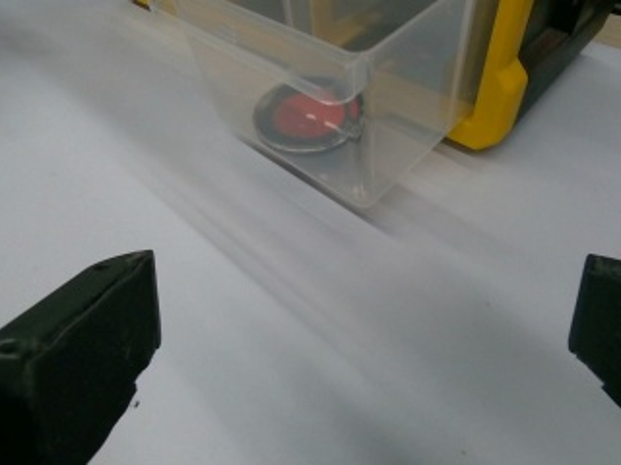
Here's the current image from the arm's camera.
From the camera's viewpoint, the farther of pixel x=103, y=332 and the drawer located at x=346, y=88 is the drawer located at x=346, y=88.
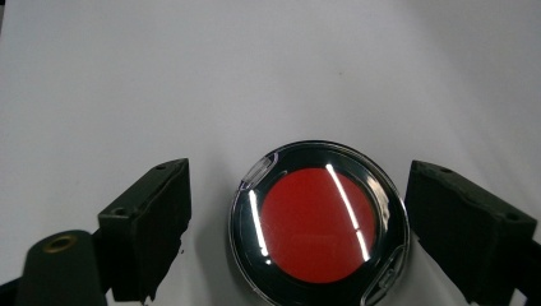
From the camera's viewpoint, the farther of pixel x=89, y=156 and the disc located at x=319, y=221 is pixel x=89, y=156.
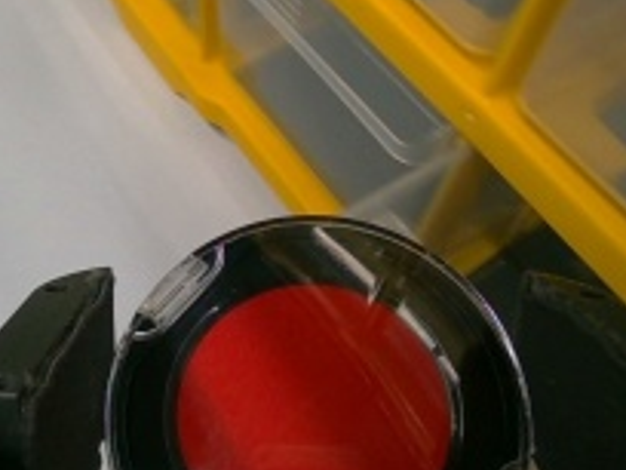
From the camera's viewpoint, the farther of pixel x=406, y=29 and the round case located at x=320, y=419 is pixel x=406, y=29.
